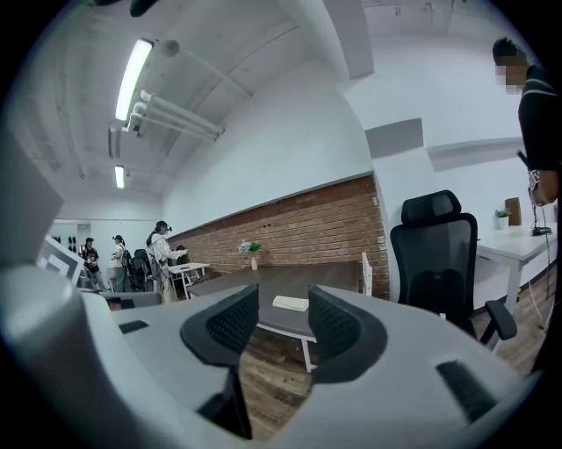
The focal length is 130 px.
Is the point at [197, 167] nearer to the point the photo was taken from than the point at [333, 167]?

no

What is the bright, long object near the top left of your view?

It is a lit tube-style ceiling light.

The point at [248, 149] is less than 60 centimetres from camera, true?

no

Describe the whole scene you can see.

You are looking through a wide-angle camera into an indoor room with white walls, a strip of brick wall and a wood-look floor, with your two dark gripper fingers in the foreground. Beyond them are a dark-topped table and other furniture. Several people are standing in the room, some at the far left and one at the right edge.

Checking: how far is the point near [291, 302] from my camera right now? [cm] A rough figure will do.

53 centimetres

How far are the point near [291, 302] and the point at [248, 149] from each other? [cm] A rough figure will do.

161 centimetres

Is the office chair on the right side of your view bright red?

No, the office chair on the right is black.

